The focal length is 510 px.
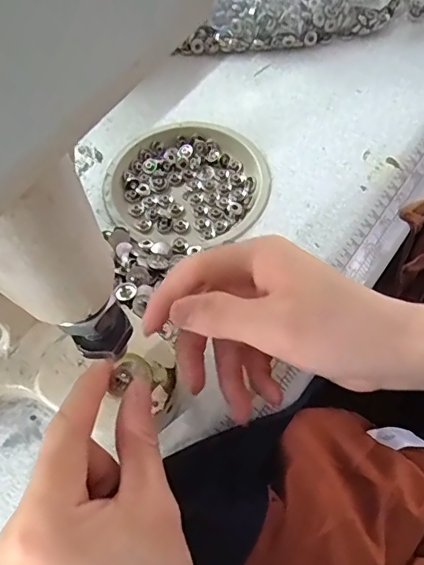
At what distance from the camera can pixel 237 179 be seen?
15.55 inches

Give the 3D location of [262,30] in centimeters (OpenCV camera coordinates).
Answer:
(4.2, -21.0, 43.0)

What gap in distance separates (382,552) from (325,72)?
0.37 metres

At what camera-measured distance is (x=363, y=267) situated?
0.35m

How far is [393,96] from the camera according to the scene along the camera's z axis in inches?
16.09

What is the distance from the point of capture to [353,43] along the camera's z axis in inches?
17.52

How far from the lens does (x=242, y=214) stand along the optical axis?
37.7cm

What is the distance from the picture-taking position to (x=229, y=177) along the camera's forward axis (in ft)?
1.31

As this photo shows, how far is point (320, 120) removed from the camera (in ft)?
1.32

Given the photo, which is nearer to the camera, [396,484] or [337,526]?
[337,526]

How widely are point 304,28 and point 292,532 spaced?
38.7 centimetres

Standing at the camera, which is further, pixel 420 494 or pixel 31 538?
pixel 420 494

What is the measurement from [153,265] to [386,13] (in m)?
0.31

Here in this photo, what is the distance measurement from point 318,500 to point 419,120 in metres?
0.29

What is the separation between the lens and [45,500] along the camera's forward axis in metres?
0.19

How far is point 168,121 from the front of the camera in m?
0.41

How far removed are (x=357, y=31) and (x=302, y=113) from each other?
4.03 inches

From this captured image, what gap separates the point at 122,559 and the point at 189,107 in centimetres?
33.8

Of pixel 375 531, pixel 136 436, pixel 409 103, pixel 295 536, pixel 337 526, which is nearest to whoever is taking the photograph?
pixel 136 436

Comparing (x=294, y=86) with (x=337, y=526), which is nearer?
(x=337, y=526)

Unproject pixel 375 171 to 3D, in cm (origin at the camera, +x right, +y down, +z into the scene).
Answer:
(11.9, -8.1, 37.5)

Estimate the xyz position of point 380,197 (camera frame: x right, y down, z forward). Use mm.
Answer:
(121, -61, 369)

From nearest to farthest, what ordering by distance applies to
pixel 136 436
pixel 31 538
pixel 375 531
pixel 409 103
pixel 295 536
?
pixel 31 538 < pixel 136 436 < pixel 295 536 < pixel 375 531 < pixel 409 103
